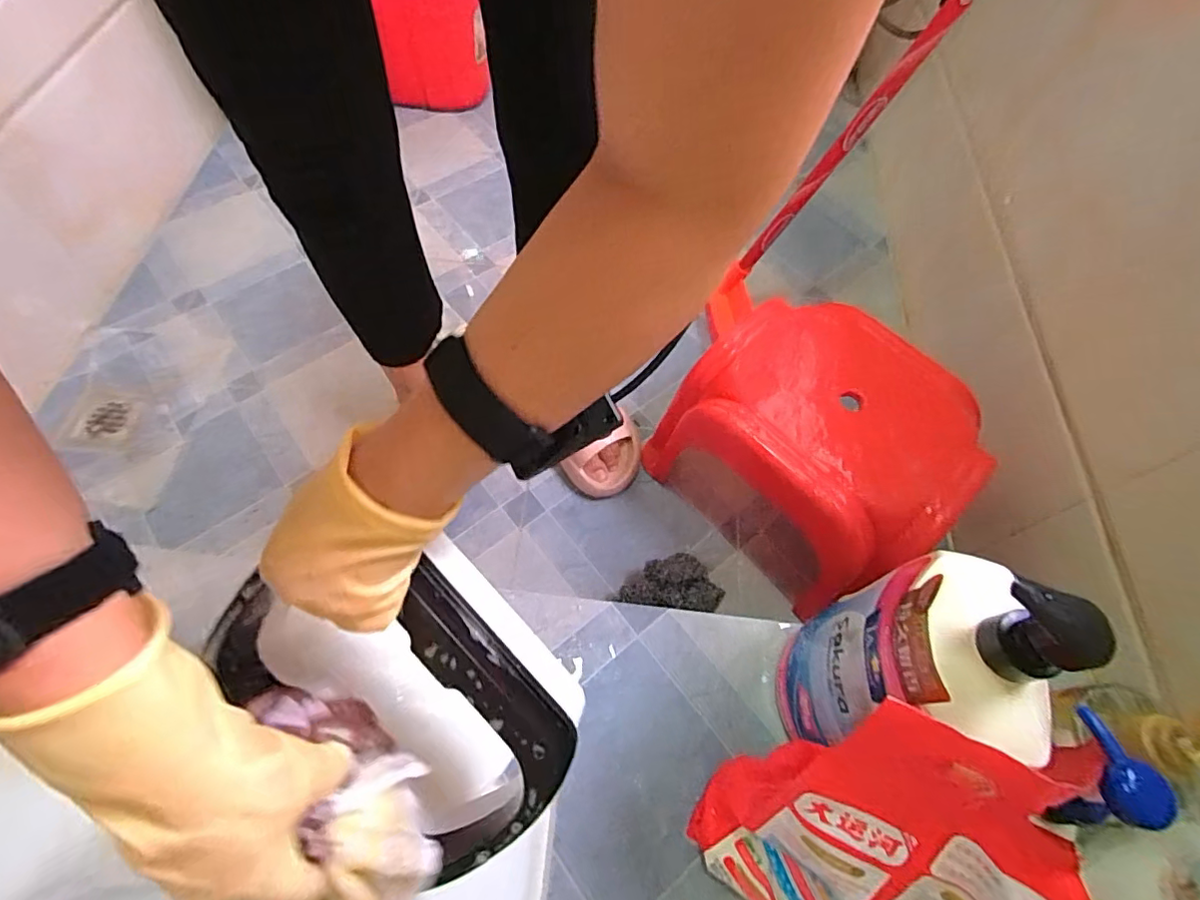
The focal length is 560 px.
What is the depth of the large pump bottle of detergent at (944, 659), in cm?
39.8
